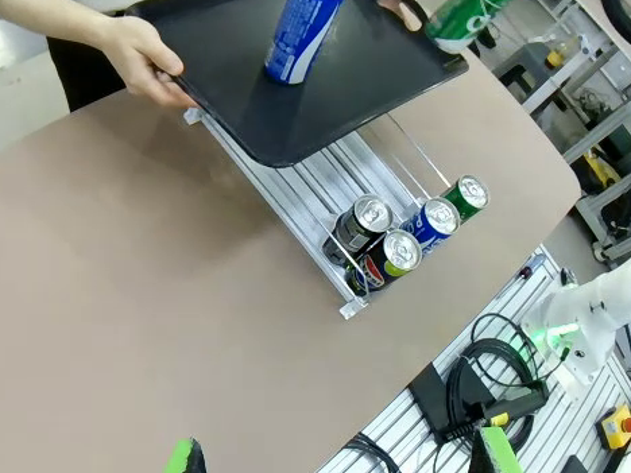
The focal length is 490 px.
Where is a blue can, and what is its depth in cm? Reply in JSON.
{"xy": [434, 223], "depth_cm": 57.7}
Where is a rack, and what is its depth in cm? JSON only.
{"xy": [312, 192], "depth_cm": 69.2}
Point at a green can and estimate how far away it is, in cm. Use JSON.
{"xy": [471, 196], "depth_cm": 61.1}
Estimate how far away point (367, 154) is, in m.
0.75
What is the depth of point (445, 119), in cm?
85.8
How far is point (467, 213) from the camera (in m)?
0.63
